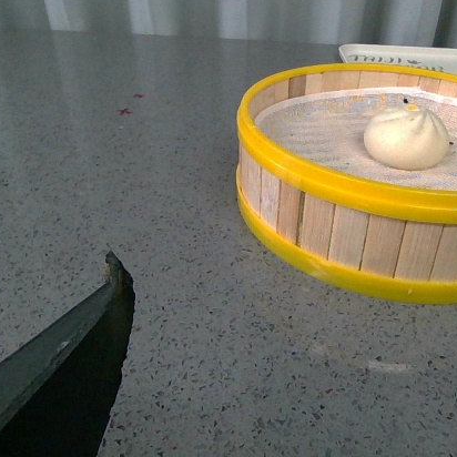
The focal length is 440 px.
[INFO] breadth of the white pleated bun at 406,138 (metres): 0.055
[INFO] the yellow-rimmed wooden steamer basket at 408,246 camera distance (metres): 0.216
[INFO] the white pleated bun at 406,138 camera depth (metres): 0.289
[INFO] distance from the yellow-rimmed wooden steamer basket at 408,246 to the white pleated bun at 406,138 (metres): 0.099
